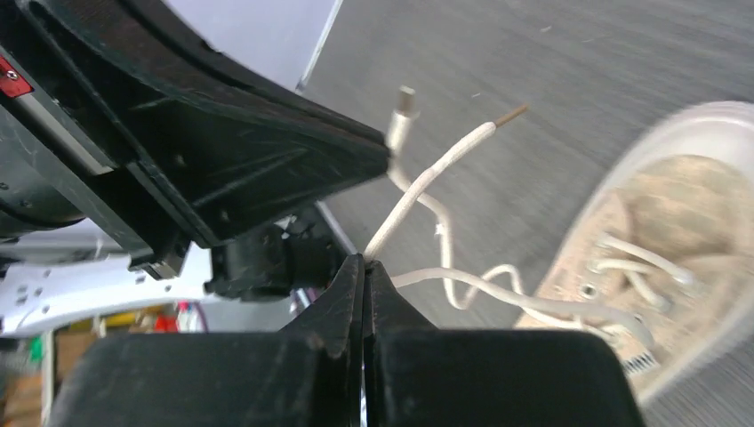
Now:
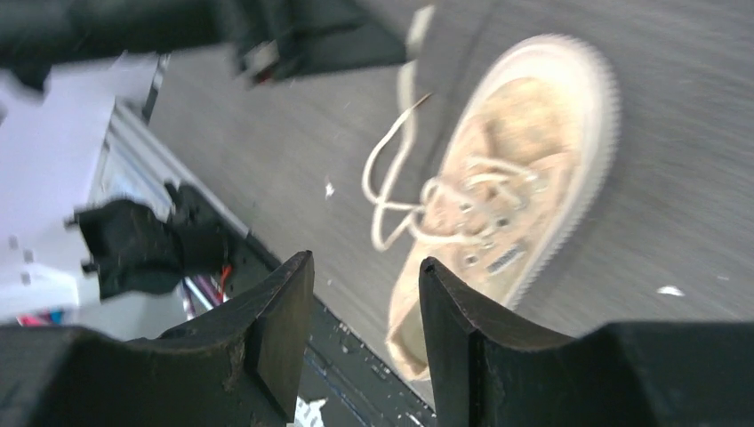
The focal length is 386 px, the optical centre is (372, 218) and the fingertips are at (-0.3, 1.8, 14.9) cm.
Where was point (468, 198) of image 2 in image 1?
[593, 283]
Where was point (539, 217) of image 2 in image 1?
[685, 327]
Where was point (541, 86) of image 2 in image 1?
[716, 170]
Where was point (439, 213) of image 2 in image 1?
[556, 291]
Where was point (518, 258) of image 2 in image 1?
[648, 370]
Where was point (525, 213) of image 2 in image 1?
[665, 318]
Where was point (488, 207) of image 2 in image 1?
[618, 299]
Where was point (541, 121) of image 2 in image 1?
[707, 209]
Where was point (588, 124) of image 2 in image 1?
out of view
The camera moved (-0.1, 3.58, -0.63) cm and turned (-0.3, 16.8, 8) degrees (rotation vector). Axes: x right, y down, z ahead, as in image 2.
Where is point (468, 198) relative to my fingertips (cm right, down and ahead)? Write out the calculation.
Same point in image 1: (593, 283)
Lens distortion: small
With the camera's turn undone = (593, 283) rotated by (0.3, -16.8, -8) degrees = (467, 253)
Disparity in y = 253 - 198 = 55 px
Pixels from centre = 253 - 218 = 35 px
Depth = (focal length × move down - pixels from centre × move ahead) / disparity = (386 × 3.58 - 35 × (-0.63)) / 55 = (1381.88 - (-22.05)) / 55 = 1403.93 / 55 = 25.5 cm
Right of the camera = (x - centre x) × depth / focal length = (468 - 372) × 25.5 / 386 = 6.3 cm
Down from the camera = (y - centre y) × depth / focal length = (198 - 218) × 25.5 / 386 = -1.3 cm
From the fingertips = (right, down, depth) - fingertips = (6.3, -1.3, 25.5) - (-0.3, 1.8, 14.9) = (6.6, -3.1, 10.6) cm
Is that point where the fingertips would close? no
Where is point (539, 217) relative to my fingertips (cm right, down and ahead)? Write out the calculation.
Same point in image 1: (685, 327)
Lens distortion: small
With the camera's turn undone = (685, 327) rotated by (0.3, -16.8, -8) degrees = (539, 277)
Disparity in y = 277 - 217 = 60 px
Pixels from centre = 277 - 218 = 59 px
Depth = (focal length × move down - pixels from centre × move ahead) / disparity = (386 × 3.58 - 59 × (-0.63)) / 60 = (1381.88 - (-37.17)) / 60 = 1419.05 / 60 = 23.7 cm
Right of the camera = (x - centre x) × depth / focal length = (539 - 372) × 23.7 / 386 = 10.3 cm
Down from the camera = (y - centre y) × depth / focal length = (217 - 218) × 23.7 / 386 = -0.1 cm
From the fingertips = (right, down, depth) - fingertips = (10.3, -0.1, 23.7) - (-0.3, 1.8, 14.9) = (10.6, -1.9, 8.8) cm
Is that point where the fingertips would close? no
